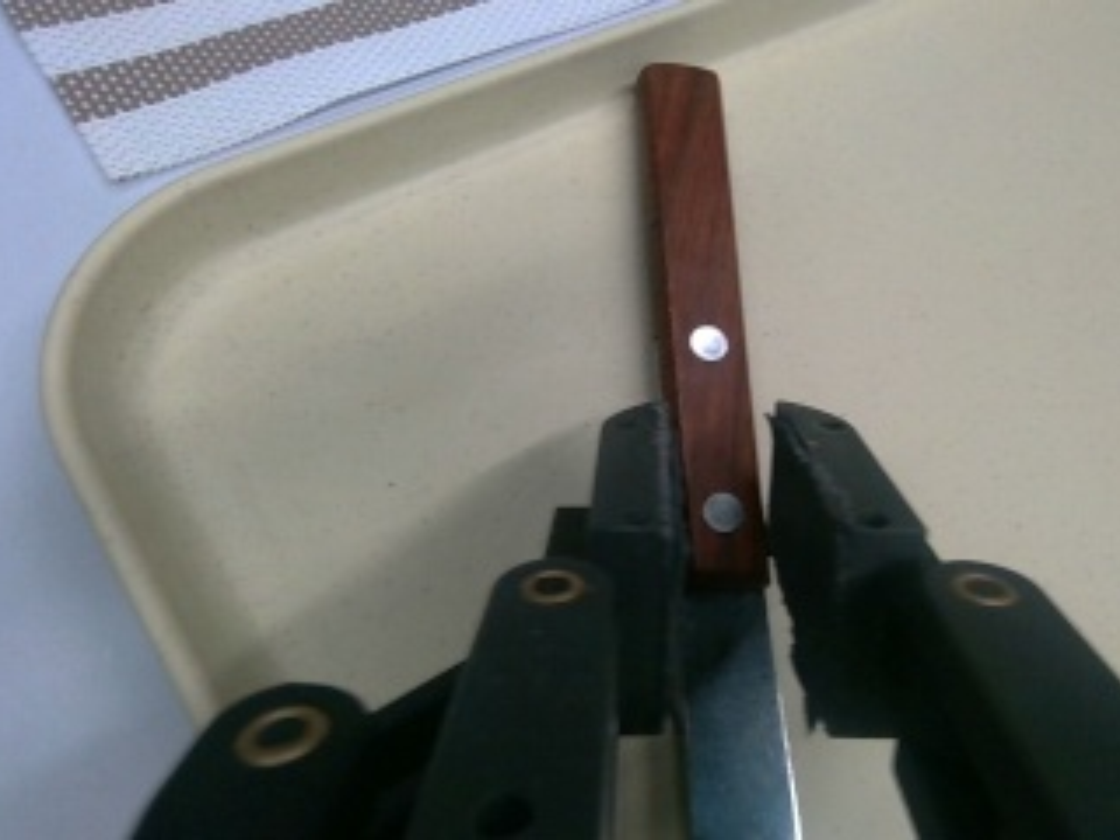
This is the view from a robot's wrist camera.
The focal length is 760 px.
The beige tray at (106, 351) to the reddish wooden handle at (694, 299), how far? Give it in cm.
Answer: approx. 8 cm
